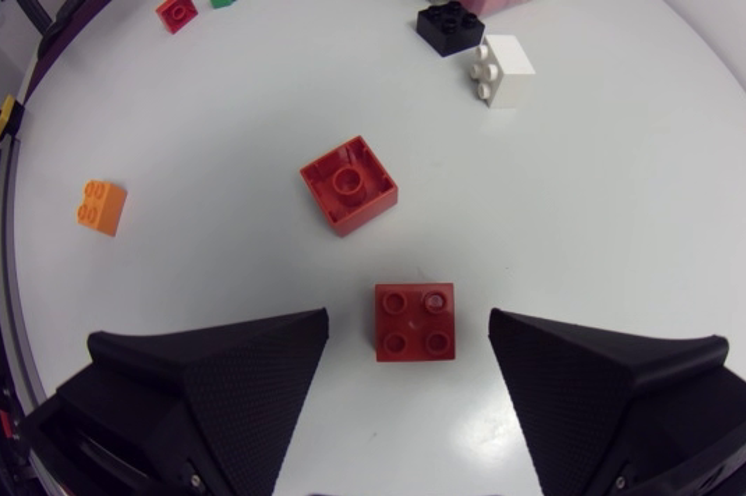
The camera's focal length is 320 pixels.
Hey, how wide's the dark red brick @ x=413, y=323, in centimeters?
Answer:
3.1 cm
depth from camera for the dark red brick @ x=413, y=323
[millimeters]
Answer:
121 mm
